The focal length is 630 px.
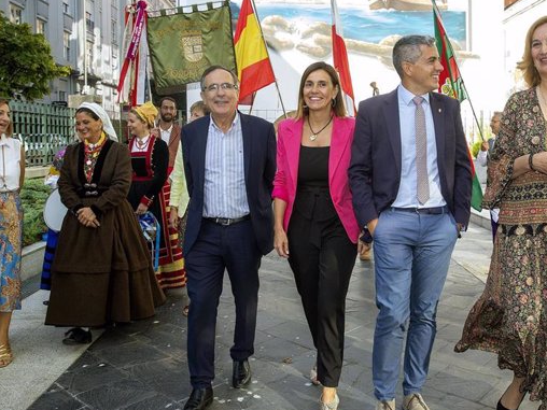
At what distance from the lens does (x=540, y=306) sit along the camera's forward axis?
2922 mm

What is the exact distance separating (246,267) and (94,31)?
165 ft

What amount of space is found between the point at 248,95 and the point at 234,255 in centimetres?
319

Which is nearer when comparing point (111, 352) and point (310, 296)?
point (310, 296)

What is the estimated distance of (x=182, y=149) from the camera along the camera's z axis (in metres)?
3.89

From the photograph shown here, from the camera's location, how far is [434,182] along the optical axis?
3.17 meters

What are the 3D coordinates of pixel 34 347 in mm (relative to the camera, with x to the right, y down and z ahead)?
(-1792, 1069, 4853)

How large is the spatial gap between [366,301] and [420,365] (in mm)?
2585

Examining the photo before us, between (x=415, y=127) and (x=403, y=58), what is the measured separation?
14.2 inches

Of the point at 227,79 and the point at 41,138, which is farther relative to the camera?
the point at 41,138

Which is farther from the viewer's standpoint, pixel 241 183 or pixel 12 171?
pixel 12 171

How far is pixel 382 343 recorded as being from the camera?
3214mm

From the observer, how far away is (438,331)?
4918 mm

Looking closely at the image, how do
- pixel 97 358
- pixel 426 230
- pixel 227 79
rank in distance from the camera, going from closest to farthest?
1. pixel 426 230
2. pixel 227 79
3. pixel 97 358

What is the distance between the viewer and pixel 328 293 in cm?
341

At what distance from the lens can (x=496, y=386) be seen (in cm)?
378

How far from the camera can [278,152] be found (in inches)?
141

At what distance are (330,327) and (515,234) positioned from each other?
3.64 feet

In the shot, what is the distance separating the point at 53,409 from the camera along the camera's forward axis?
3658 millimetres

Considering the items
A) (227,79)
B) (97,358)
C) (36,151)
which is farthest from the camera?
(36,151)

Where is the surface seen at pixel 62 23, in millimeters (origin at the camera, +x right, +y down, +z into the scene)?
(-14078, -12193, 42900)

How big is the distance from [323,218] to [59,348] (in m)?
2.52

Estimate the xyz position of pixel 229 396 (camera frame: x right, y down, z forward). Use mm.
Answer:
(-257, 1134, 3766)
